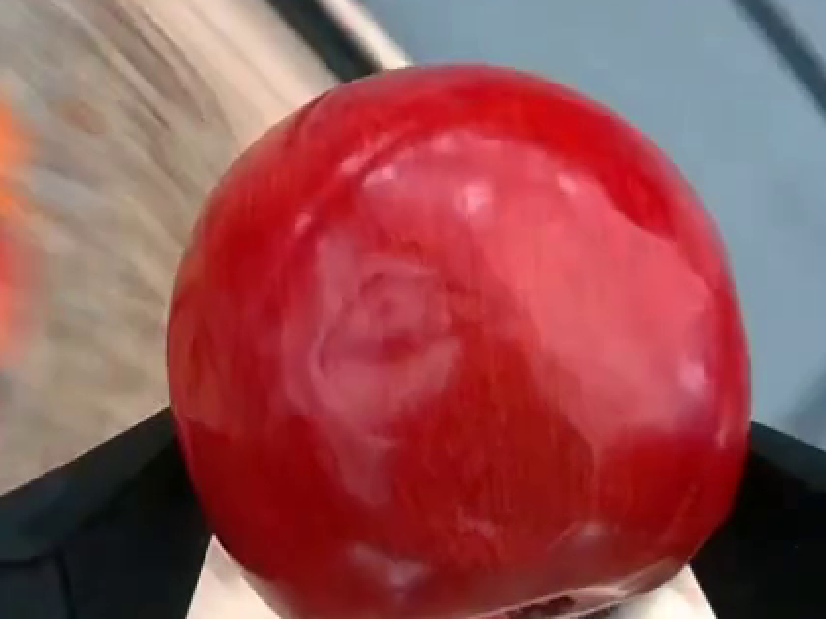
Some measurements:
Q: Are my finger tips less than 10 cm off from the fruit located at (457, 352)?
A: yep
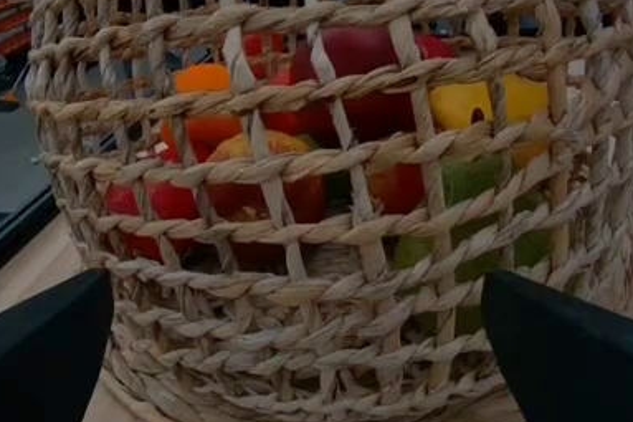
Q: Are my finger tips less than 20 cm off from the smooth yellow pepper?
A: yep
